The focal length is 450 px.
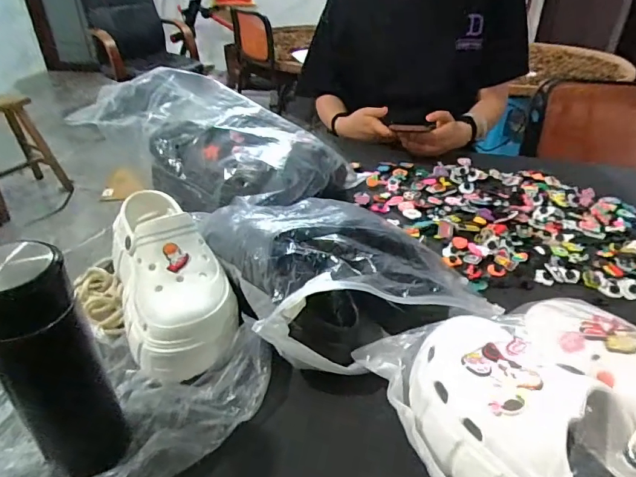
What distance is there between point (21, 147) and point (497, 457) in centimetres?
239.5

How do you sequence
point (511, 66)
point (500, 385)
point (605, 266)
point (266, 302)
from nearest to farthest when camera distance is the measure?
point (500, 385), point (266, 302), point (605, 266), point (511, 66)

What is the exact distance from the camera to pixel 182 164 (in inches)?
26.79

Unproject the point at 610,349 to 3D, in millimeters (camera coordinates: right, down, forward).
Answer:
(237, 90, 361)

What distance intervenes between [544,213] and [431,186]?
185mm

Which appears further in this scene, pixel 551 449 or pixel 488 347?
pixel 488 347

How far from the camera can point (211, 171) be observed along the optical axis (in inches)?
25.54

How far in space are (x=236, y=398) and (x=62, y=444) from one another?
0.476ft

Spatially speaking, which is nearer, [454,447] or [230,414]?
[454,447]

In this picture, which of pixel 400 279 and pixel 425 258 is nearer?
pixel 400 279

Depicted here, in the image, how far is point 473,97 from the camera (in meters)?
1.111

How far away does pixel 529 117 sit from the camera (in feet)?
4.905

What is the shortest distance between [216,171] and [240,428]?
1.200 feet

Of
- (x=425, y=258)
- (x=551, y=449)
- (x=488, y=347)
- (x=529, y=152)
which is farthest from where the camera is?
(x=529, y=152)

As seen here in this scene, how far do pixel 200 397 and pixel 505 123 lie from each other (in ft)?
4.620

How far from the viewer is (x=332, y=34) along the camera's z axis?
107.5cm

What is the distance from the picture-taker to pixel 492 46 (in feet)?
3.446

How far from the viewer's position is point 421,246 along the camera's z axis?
50.4 cm

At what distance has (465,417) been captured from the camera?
335 mm

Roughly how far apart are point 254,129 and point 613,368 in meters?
0.551

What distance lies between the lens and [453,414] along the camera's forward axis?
343 millimetres

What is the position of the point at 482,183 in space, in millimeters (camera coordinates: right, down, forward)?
(292, -97, 793)

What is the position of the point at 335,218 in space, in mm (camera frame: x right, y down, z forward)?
(20, -23, 524)
